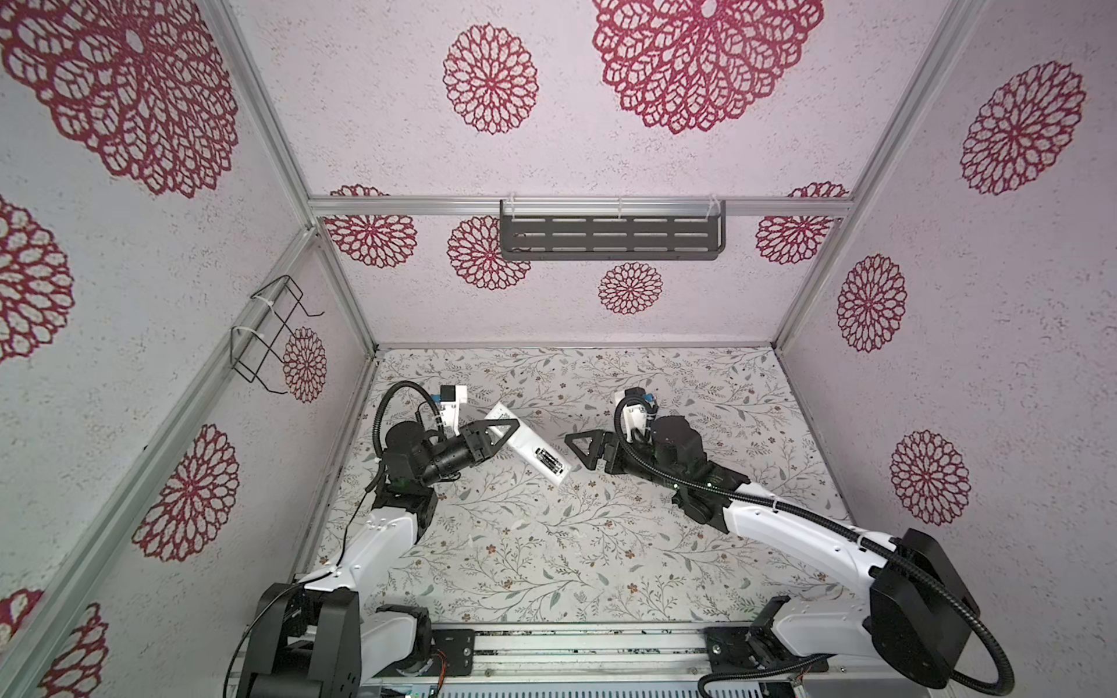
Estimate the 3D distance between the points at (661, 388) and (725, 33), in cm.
72.9
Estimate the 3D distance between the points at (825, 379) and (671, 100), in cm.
75.4
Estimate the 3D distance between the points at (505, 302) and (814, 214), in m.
0.763
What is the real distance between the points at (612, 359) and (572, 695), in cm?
77.5
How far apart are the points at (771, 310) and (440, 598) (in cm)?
108.2
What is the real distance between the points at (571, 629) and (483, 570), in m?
0.198
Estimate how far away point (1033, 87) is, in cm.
61.6
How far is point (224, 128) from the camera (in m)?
0.730
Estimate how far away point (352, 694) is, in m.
0.445
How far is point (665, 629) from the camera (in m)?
0.785
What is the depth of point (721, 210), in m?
0.930
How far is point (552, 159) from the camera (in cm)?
88.5
